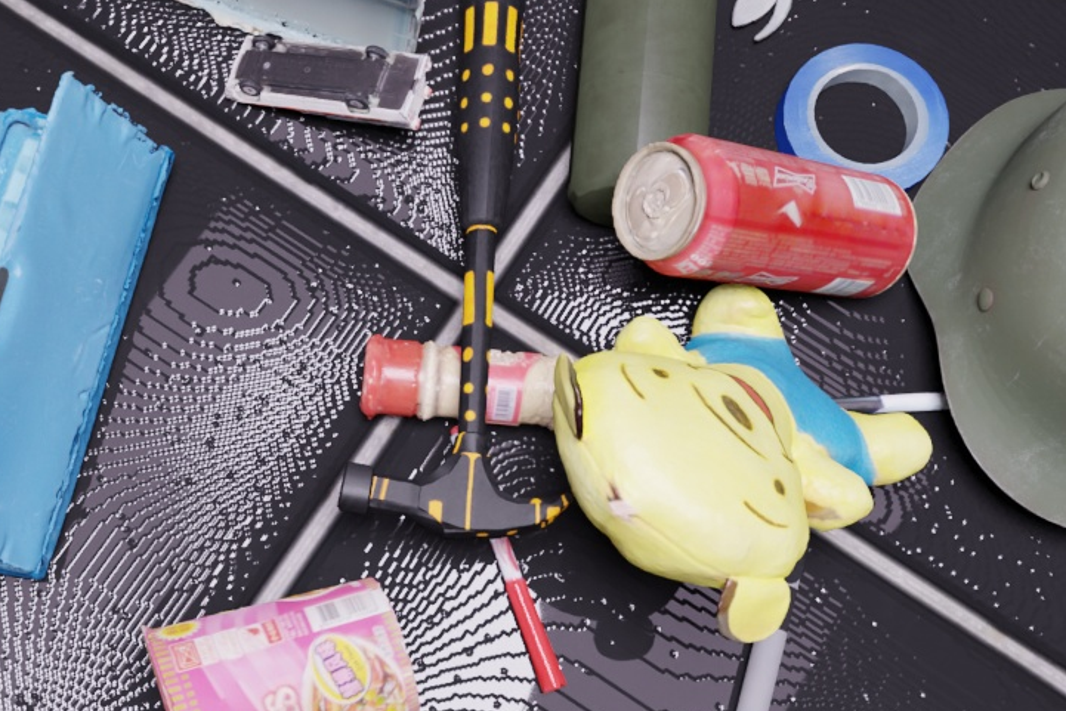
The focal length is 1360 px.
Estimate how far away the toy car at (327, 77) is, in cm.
72.0
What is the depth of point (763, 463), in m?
0.591
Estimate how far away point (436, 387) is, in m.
0.669
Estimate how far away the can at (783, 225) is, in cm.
67.4
